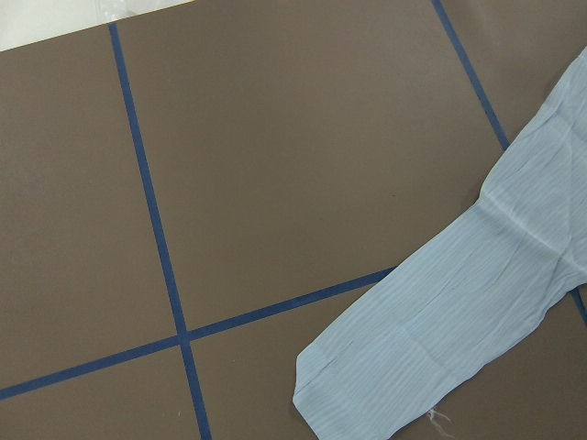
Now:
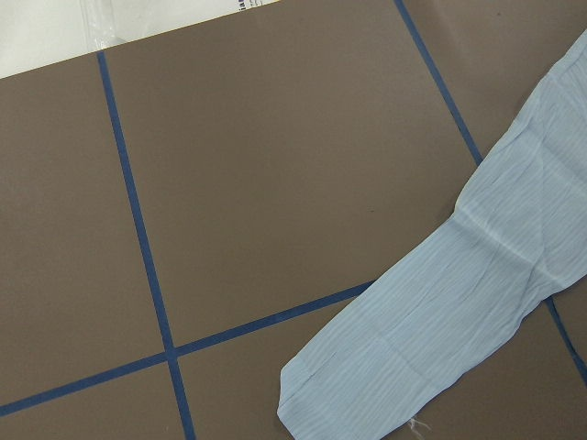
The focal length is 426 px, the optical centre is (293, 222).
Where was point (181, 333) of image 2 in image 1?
[194, 317]
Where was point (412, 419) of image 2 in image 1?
[431, 410]
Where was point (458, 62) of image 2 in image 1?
[485, 42]
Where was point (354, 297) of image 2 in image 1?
[374, 283]
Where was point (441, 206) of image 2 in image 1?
[466, 192]
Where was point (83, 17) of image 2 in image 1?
out of view
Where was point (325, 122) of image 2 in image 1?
[345, 102]
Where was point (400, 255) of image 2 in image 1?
[422, 241]
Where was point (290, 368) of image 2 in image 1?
[306, 354]
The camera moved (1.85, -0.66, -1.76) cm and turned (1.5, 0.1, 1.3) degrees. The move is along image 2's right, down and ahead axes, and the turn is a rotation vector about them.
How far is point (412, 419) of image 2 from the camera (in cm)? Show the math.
In image 1: (431, 410)
Lens distortion: small
Without the rotation = (431, 410) rotated by (-1.5, -0.1, -1.3) degrees = (436, 420)
Shift in x = 436 - 412 = 24 px
Pixels from centre = 436 - 293 = 143 px
Depth = (focal length · move right - pixels from centre · move ahead) / shift = (426 · 1.85 - 143 · (-1.76)) / 24 = (788.1 - (-251.68)) / 24 = 1039.78 / 24 = 43.3 cm
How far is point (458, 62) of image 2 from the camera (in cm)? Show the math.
In image 1: (485, 42)
Lens distortion: small
Without the rotation = (485, 42) rotated by (-1.5, -0.1, -1.3) degrees = (478, 51)
Shift in x = 478 - 458 = 20 px
Pixels from centre = 478 - 293 = 185 px
Depth = (focal length · move right - pixels from centre · move ahead) / shift = (426 · 1.85 - 185 · (-1.76)) / 20 = (788.1 - (-325.6)) / 20 = 1113.7 / 20 = 55.7 cm
